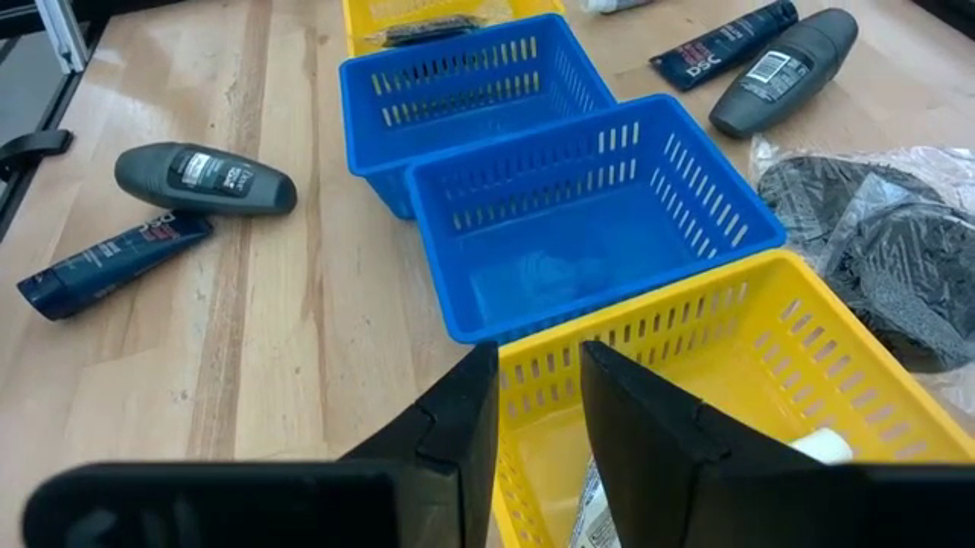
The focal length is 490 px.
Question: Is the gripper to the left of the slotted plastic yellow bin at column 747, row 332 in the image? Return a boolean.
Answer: True

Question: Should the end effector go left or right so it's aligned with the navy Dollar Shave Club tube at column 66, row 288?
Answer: Left, that's it.

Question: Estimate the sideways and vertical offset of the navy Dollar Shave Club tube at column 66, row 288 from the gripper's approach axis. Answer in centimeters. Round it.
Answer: You'd move 26 centimetres left and 5 centimetres down.

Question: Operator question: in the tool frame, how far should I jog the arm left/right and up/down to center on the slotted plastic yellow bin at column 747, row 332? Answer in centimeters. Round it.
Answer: It's 11 centimetres right and 5 centimetres down in the gripper's frame.

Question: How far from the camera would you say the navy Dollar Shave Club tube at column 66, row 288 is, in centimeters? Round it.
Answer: Its depth is about 29 centimetres.

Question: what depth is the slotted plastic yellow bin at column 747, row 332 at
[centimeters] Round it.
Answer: 23 centimetres, roughly.

